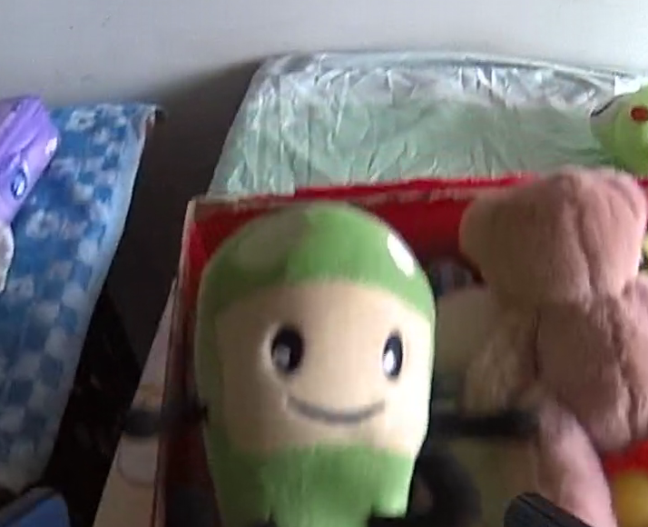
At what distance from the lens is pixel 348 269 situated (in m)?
0.196

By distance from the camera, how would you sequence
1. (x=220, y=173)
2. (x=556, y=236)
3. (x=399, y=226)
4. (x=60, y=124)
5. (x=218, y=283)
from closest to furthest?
1. (x=218, y=283)
2. (x=556, y=236)
3. (x=399, y=226)
4. (x=220, y=173)
5. (x=60, y=124)

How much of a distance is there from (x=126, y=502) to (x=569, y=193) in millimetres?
273

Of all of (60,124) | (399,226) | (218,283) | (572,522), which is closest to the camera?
(572,522)

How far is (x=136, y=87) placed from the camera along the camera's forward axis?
0.727 metres

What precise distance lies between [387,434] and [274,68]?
1.736 ft

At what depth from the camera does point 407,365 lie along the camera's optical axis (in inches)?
7.91

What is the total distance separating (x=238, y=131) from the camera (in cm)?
58.8

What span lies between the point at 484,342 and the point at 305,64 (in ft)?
1.557

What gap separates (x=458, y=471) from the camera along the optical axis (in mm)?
174

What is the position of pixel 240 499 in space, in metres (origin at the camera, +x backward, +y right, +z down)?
(-0.186, -0.024, 0.068)

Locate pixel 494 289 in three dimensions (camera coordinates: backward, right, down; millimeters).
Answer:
(-252, 65, 9)

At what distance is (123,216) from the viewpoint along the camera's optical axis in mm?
545

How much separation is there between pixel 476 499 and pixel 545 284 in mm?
90

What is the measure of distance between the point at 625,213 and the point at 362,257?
112 millimetres

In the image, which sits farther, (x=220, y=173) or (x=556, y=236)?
(x=220, y=173)

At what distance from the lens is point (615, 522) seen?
0.645 ft

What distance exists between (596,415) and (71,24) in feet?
2.190

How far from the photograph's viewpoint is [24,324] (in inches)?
17.77

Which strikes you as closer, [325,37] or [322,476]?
[322,476]

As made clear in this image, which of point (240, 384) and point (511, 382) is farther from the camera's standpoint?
point (511, 382)

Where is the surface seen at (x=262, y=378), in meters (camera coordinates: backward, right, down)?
(-0.188, -0.017, 0.032)

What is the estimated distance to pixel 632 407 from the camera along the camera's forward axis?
208 mm
